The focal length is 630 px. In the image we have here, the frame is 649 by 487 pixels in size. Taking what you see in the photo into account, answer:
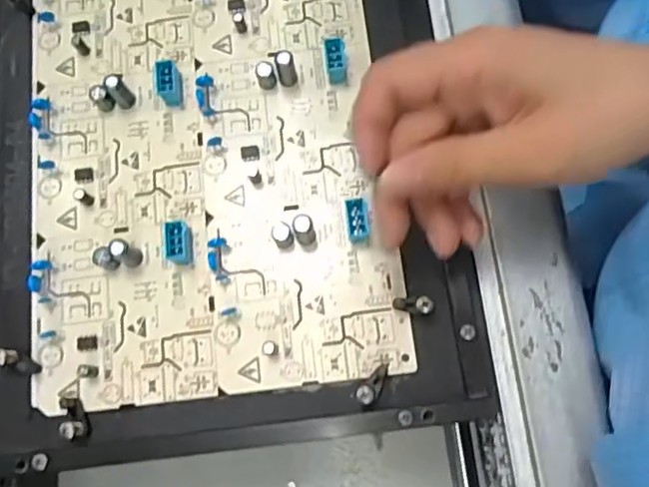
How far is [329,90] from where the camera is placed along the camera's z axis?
34.3 cm

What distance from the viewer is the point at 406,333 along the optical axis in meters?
0.310

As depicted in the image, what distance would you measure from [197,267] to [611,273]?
7.88 inches

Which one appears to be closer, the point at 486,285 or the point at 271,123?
the point at 486,285

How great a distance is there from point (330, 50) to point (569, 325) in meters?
0.186

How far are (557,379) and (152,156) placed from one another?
9.17 inches

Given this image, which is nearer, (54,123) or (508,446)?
(508,446)

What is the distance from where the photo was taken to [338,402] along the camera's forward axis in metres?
0.300

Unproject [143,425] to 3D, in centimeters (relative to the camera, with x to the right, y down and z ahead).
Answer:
(-8.7, 8.8, 30.3)

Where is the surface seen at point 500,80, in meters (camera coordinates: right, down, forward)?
(0.066, -0.061, 0.236)

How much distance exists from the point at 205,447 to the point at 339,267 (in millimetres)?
107

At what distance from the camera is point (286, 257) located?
32.2 cm

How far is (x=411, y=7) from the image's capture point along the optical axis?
0.360 m

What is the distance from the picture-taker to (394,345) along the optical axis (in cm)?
30.9

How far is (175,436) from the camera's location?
29.8 cm

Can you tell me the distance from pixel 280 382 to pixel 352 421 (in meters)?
0.040

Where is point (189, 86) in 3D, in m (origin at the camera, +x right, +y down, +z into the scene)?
(-0.074, -0.086, 0.347)

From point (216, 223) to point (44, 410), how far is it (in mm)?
125

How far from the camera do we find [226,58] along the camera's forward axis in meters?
0.351

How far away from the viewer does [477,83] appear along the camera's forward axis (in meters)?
0.239

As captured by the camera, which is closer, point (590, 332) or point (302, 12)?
point (590, 332)
